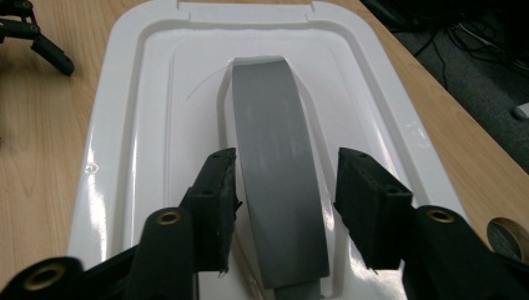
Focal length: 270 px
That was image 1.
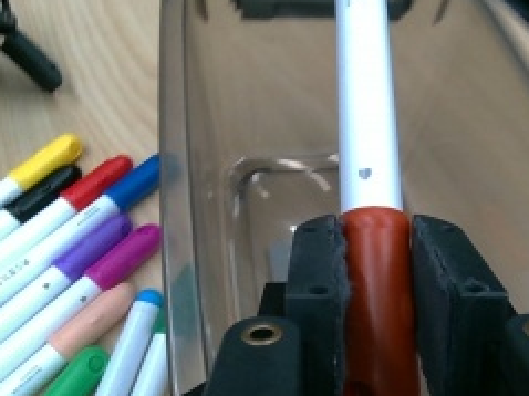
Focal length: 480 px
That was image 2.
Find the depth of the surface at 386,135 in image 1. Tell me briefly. 10.4 inches.
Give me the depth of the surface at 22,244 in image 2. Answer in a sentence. It's about 11.1 inches away.
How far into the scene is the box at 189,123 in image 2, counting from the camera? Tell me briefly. About 7.3 inches from the camera.
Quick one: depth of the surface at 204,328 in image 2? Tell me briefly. Estimated at 5.6 inches.
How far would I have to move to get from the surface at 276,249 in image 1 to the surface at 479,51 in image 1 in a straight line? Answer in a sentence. They're about 75.6 inches apart.
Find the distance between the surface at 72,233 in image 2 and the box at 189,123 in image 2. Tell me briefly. About 5.4 inches, straight-line.
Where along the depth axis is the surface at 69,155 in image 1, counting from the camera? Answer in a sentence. The depth is 10.0 inches.
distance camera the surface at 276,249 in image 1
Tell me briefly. 3.7 inches from the camera.
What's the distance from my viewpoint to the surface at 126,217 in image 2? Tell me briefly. Maybe 11.6 inches.
